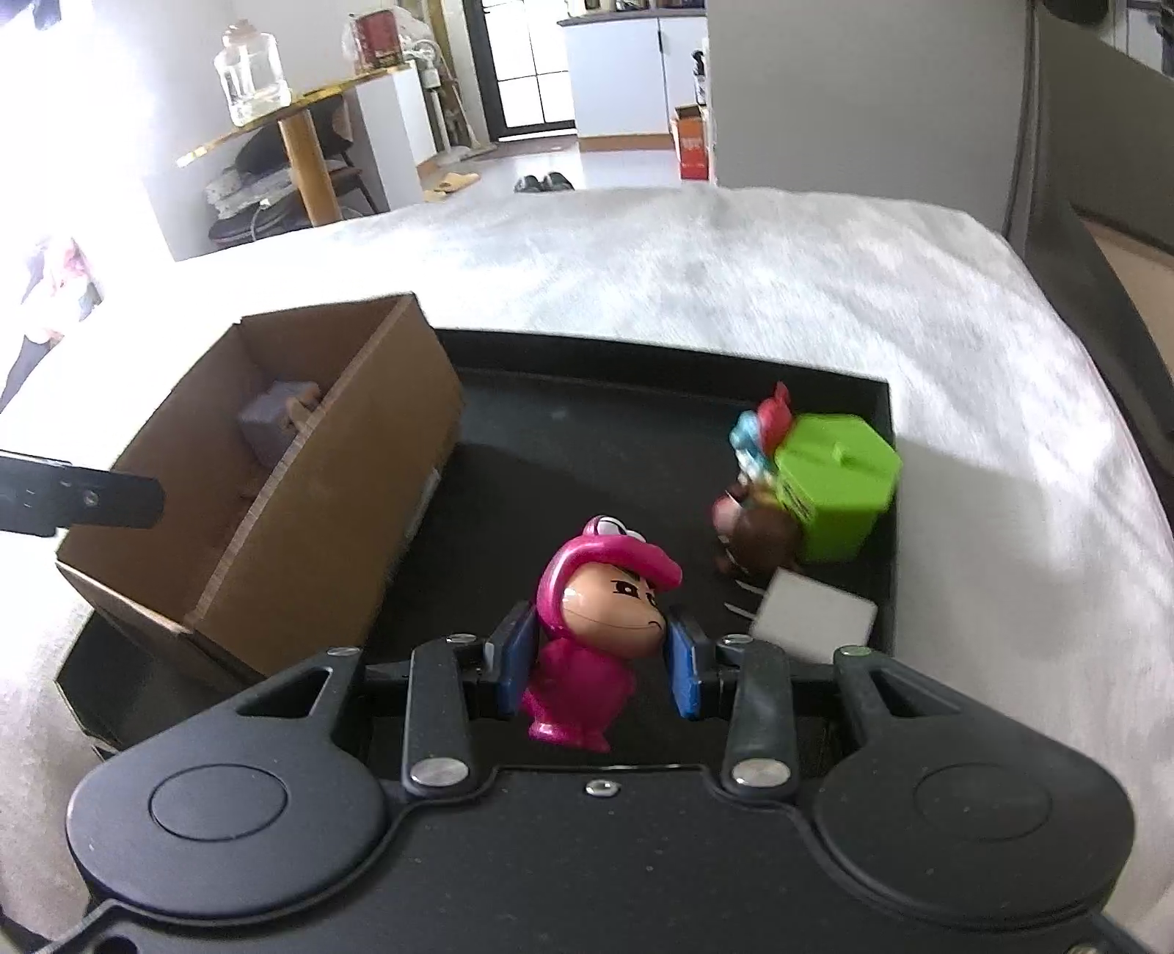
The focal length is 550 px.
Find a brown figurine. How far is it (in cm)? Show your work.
Pixel: (760, 534)
Endpoints: (748, 577), (764, 488)
Apparent span = sqrt((764 - 748)^2 + (577 - 488)^2) = 90 px
Real span ≈ 3.9 cm
Distance from the camera = focal length * real span / apparent span = 550 * 3.9 / 90 = 23.8 cm
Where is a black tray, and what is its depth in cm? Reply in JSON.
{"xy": [572, 428], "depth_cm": 31.4}
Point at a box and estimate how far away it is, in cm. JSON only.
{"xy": [258, 571], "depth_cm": 16.7}
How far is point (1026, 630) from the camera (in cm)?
18.9
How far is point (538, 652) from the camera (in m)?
0.124
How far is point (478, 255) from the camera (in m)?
0.547
